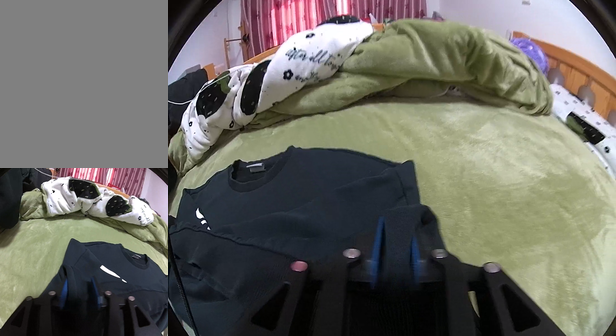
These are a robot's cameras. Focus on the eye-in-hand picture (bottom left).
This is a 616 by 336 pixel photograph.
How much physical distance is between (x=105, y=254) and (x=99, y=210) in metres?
0.261

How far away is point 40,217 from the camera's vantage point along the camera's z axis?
1.126ft

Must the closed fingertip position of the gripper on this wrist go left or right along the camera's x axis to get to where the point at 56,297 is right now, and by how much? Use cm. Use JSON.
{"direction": "left", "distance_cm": 2.2}

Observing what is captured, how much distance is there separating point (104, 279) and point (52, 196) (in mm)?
380

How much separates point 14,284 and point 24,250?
11.0 cm

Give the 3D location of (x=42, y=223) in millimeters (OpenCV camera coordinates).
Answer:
(-188, -137, 315)

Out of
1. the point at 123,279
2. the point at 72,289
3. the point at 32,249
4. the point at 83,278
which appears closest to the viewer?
the point at 72,289

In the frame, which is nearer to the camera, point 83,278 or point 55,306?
point 55,306

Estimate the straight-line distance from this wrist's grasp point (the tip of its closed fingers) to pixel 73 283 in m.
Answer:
0.025

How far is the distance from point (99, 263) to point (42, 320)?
178mm

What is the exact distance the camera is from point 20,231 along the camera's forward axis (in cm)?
24.7

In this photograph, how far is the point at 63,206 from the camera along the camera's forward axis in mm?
316

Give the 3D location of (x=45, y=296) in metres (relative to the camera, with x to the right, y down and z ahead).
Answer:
(-0.040, 0.046, 0.067)

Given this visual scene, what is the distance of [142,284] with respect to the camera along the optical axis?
0.613 feet

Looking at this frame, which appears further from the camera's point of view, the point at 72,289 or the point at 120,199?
the point at 120,199

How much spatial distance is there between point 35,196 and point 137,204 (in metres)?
0.519

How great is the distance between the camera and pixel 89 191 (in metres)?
0.288

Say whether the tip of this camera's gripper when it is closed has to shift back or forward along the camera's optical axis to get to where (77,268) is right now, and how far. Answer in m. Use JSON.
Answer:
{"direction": "forward", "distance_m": 0.043}

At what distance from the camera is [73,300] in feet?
0.403

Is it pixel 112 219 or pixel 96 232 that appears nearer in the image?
pixel 96 232

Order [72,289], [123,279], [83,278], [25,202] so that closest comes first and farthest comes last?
[72,289]
[83,278]
[123,279]
[25,202]

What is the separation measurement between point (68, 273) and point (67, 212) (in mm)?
312

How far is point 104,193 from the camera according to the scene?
342mm

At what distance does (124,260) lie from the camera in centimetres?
23.8

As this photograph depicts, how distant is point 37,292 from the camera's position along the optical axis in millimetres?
130

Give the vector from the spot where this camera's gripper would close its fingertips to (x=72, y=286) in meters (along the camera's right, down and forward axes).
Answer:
(-0.015, 0.020, 0.012)

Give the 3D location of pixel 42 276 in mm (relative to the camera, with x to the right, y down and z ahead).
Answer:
(-93, 54, 156)
